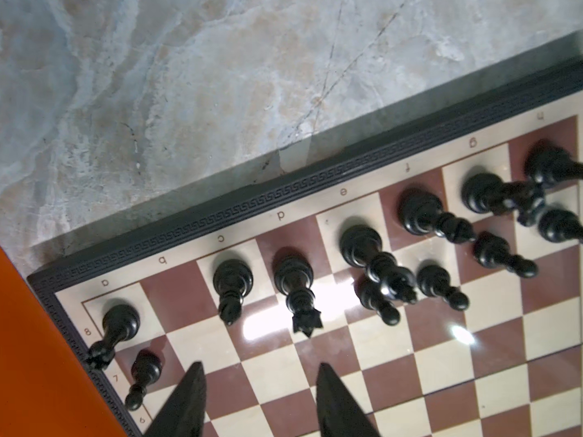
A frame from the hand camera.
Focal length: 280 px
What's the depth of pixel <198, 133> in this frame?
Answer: About 13 centimeters
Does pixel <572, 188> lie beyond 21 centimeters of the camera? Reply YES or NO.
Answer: NO
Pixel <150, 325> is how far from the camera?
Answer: About 14 centimeters
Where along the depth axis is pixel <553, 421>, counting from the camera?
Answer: About 20 centimeters
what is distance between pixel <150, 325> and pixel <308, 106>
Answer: About 13 centimeters
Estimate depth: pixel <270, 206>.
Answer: About 13 centimeters
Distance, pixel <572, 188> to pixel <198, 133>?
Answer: About 18 centimeters
